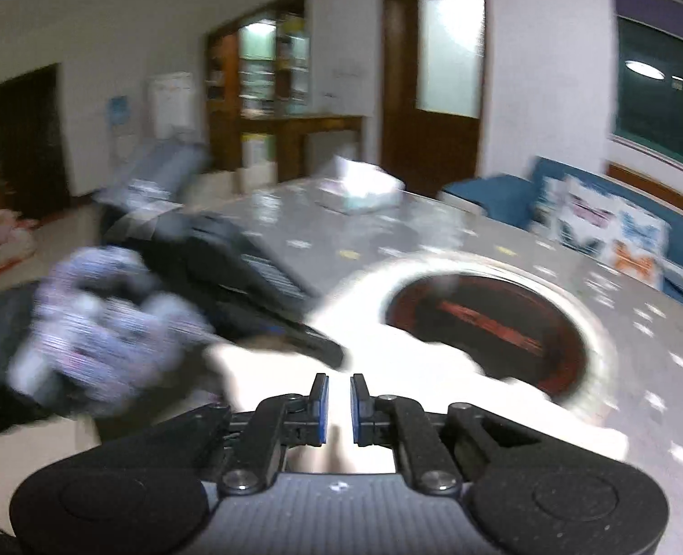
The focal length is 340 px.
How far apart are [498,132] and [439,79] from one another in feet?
2.416

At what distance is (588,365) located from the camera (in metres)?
0.268

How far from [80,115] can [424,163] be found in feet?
13.233

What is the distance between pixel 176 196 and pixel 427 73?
263.4cm

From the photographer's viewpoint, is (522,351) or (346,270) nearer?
(522,351)

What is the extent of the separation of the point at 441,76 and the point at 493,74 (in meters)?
0.587

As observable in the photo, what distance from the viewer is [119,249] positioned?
0.147 metres

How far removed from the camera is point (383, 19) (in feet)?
6.372

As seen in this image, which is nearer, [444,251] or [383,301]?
[383,301]

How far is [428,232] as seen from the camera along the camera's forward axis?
21.23 inches

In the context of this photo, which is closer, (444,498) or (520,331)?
(444,498)

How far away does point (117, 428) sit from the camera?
0.646ft

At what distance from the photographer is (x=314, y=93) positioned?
8.696 feet

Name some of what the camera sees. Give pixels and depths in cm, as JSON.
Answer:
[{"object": "pale speckled glove", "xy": [98, 330], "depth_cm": 13.0}]

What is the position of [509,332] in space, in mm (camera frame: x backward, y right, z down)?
(-320, 176, 55)

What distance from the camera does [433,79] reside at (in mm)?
2183

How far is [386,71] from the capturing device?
213.1cm

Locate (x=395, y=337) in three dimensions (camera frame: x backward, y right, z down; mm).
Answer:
(-295, 48, 53)
